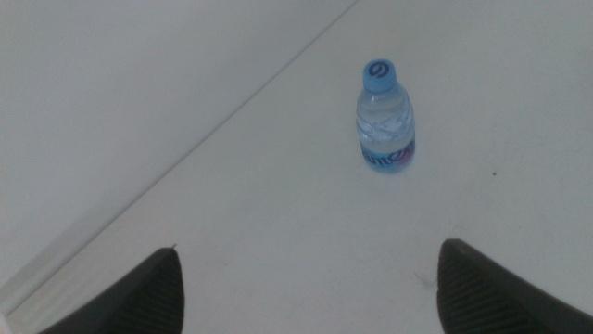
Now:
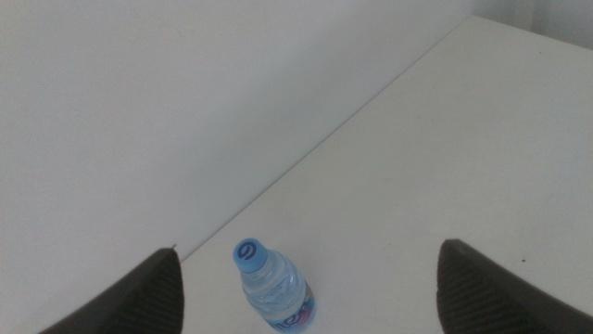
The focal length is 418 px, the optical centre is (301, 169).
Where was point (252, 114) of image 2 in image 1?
[215, 26]
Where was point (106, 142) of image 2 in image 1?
[52, 55]
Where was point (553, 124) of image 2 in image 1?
[531, 36]
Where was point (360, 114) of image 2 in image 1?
[333, 29]
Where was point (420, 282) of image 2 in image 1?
[391, 197]
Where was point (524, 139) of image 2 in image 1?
[501, 52]
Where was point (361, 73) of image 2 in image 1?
out of view
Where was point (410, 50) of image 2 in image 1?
out of view
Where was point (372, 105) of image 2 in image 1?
[345, 18]
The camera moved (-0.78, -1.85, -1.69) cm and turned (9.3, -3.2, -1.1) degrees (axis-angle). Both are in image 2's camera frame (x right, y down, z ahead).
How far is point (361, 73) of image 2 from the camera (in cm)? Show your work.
In image 1: out of view, so can't triangulate
Depth by eye ~ 68.5 cm
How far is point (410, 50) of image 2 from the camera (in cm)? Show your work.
In image 1: out of view, so can't triangulate
Depth by eye ~ 73.6 cm
